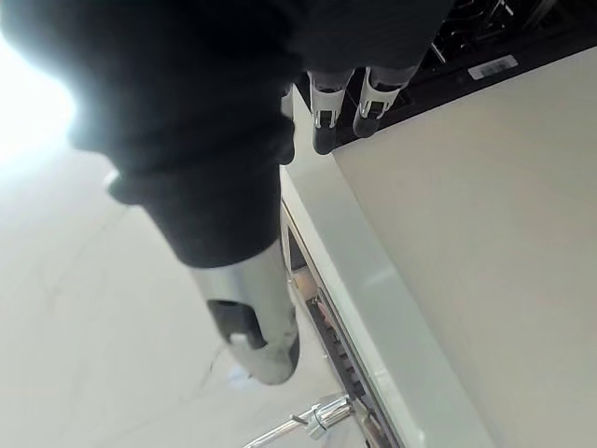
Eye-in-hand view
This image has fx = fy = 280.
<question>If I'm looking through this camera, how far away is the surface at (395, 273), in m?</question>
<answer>0.179 m</answer>
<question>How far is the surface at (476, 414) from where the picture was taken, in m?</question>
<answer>0.164 m</answer>
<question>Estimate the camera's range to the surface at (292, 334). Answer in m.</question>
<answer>0.081 m</answer>
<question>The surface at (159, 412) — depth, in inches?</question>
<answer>23.8 in</answer>
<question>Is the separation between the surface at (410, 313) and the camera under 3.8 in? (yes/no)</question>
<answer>no</answer>
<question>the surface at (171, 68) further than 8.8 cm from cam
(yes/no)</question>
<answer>no</answer>
